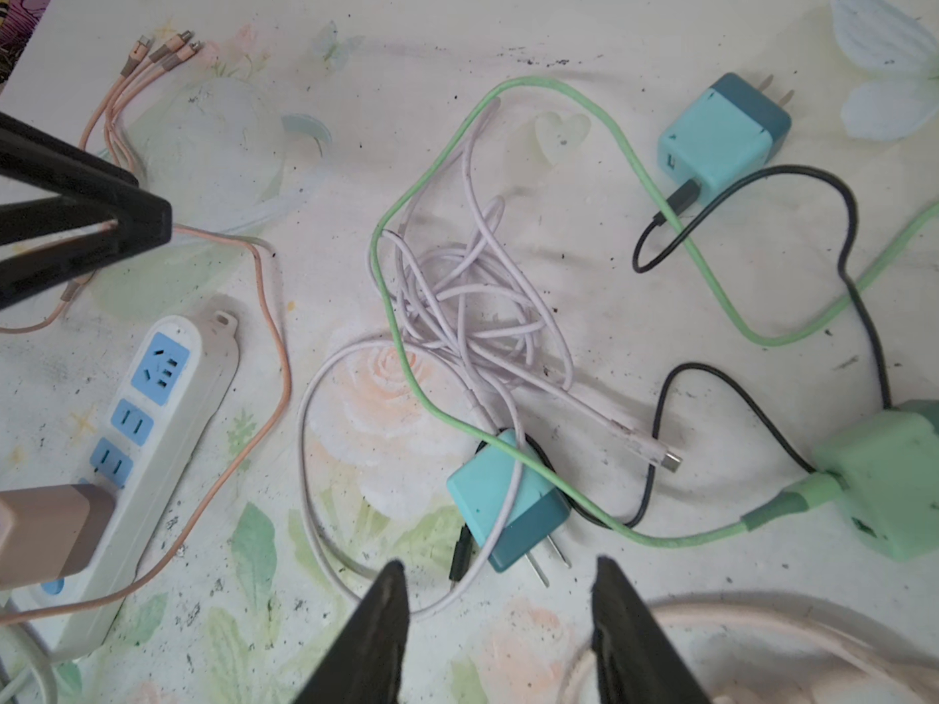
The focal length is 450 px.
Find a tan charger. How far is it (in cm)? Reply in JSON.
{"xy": [47, 528], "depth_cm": 22.4}
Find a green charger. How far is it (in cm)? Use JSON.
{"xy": [914, 481], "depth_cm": 15.8}
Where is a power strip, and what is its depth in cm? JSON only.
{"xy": [171, 362], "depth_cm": 26.8}
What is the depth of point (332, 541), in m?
0.244
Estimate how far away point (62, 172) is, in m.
0.135
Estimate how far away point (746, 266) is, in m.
0.217
